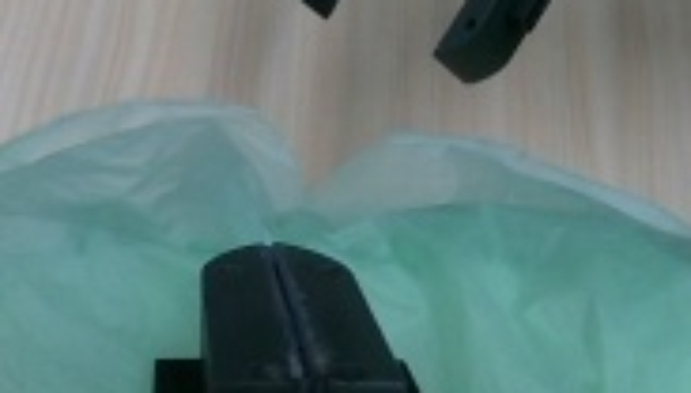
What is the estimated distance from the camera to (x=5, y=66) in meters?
0.330

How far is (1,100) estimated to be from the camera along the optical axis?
32.1 centimetres

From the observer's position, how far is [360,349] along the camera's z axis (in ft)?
0.288

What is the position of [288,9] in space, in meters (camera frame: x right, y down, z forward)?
(-0.027, -0.082, 0.370)

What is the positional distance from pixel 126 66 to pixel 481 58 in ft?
0.554

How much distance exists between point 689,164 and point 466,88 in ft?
0.301

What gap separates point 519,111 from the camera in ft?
1.176

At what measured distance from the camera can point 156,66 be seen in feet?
1.125

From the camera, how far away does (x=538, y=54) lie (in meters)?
0.376

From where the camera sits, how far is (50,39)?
34.1 centimetres

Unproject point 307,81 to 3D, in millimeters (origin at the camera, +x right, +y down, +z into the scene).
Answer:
(-17, -48, 351)

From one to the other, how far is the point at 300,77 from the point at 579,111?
0.116 m

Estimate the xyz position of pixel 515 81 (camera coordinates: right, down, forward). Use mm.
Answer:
(69, -48, 367)

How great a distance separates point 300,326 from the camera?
0.091 metres

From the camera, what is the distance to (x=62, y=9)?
1.150 feet
